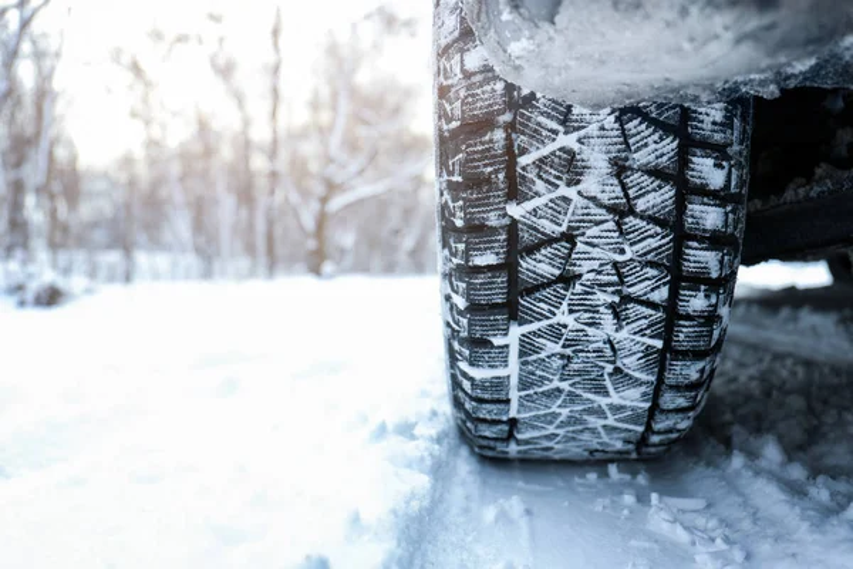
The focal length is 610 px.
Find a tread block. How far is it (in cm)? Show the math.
Position in the image: (476, 204)
Edge pixels: (442, 206), (505, 201)
Size in pixels = sqrt((505 - 442)^2 + (206 - 201)^2) = 63 px
Real size: about 4.4 cm
Distance from the camera = focal length * real size / size in pixels = 610 * 4.4 / 63 = 42.6 cm
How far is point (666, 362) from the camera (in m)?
0.43
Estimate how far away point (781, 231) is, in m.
0.46
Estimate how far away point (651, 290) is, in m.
0.42
